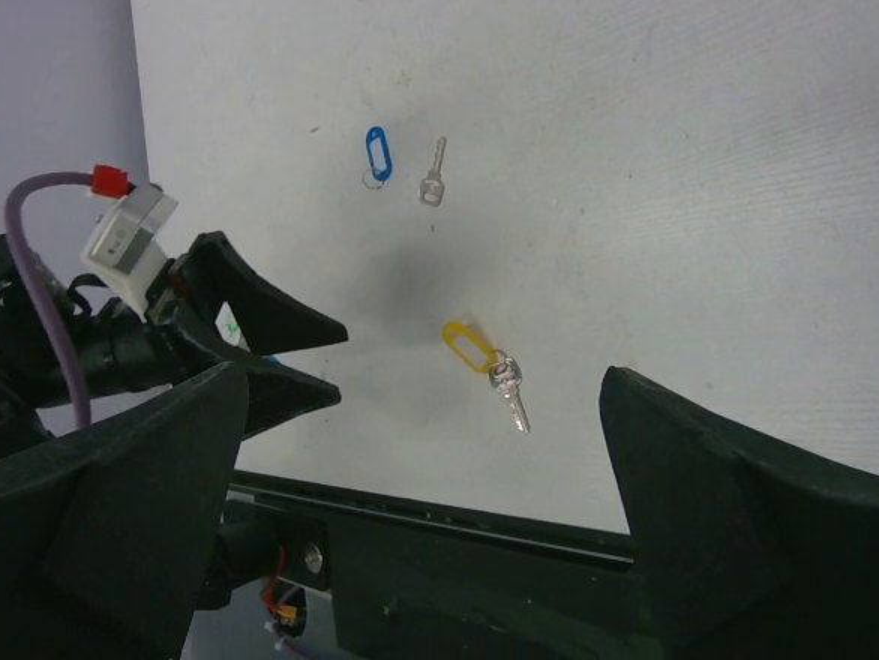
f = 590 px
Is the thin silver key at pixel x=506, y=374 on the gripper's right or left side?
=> That's right.
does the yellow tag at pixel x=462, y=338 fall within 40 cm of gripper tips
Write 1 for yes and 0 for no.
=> 1
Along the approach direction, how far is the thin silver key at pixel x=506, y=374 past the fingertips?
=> 15.0 cm more.
